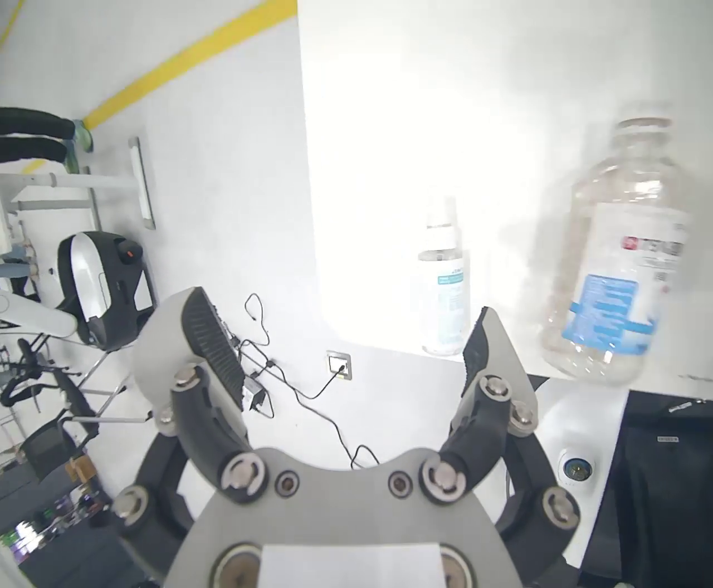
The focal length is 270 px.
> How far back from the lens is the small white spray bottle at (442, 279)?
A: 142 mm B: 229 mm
B: 229 mm
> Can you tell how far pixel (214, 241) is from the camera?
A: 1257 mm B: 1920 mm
A: 1257 mm
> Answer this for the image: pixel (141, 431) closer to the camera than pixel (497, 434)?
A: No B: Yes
A: No
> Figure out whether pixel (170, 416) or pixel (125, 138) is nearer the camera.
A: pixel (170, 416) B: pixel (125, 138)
A: pixel (170, 416)
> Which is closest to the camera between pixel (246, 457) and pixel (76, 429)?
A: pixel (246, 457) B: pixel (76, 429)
A: pixel (246, 457)
